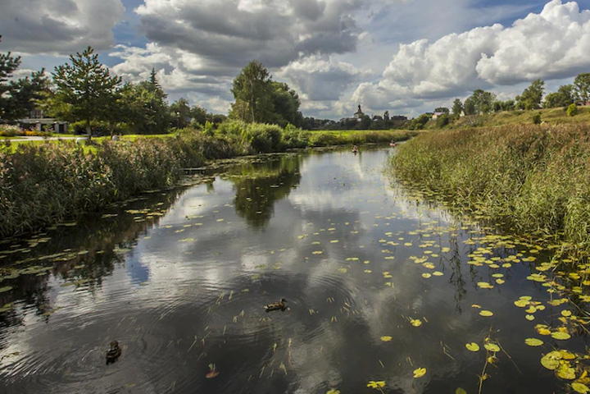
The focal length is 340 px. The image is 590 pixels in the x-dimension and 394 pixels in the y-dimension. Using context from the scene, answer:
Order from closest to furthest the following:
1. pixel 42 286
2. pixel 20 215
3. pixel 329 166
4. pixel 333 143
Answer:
pixel 42 286 → pixel 20 215 → pixel 329 166 → pixel 333 143

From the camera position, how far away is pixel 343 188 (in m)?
14.9

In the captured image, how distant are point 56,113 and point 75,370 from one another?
30.0 metres

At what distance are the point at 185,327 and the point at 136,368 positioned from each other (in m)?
0.82

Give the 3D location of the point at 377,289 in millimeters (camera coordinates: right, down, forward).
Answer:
(1284, 1437, 5293)

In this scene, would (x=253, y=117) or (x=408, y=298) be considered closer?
(x=408, y=298)

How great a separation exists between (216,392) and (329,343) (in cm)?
136

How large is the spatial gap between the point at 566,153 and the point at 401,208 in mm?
4771

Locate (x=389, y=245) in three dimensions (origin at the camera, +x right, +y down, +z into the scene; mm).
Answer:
(2028, 1044, 7273)

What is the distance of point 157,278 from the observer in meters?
6.06

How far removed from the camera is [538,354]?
364 cm

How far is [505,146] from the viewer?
36.8 ft

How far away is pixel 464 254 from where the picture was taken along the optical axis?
6.58m

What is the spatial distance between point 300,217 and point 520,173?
673cm

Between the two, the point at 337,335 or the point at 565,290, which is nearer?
the point at 337,335

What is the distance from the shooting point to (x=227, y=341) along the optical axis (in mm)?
4090

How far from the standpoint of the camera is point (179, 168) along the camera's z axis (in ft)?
62.4

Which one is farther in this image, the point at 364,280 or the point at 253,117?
the point at 253,117

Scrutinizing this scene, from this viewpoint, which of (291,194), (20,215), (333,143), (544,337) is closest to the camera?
(544,337)

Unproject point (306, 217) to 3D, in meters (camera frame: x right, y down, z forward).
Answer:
(0.36, 0.60, 10.15)

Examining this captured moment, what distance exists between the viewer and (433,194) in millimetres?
12375

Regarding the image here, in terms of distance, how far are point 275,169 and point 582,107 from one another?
8113 cm

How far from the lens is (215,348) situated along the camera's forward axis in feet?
13.0
